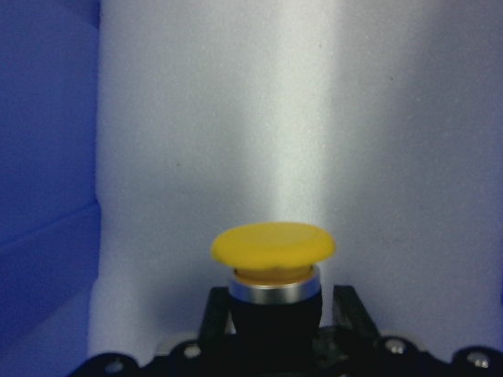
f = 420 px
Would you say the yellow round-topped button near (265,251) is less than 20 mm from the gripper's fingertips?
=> no
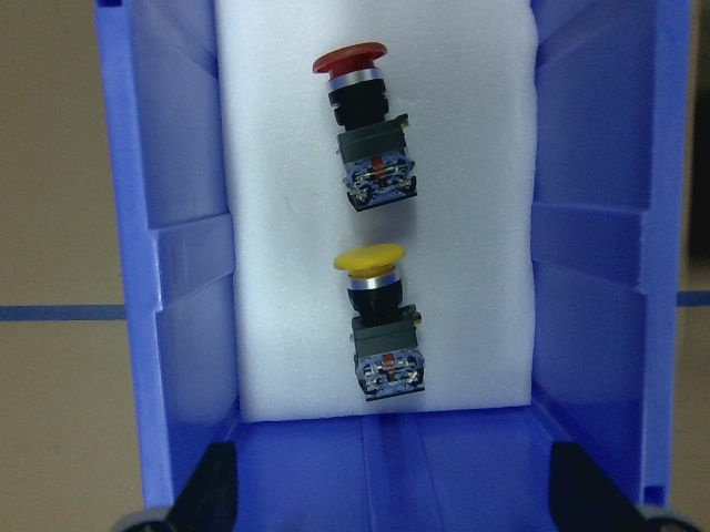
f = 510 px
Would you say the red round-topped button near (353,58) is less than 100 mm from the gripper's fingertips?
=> no
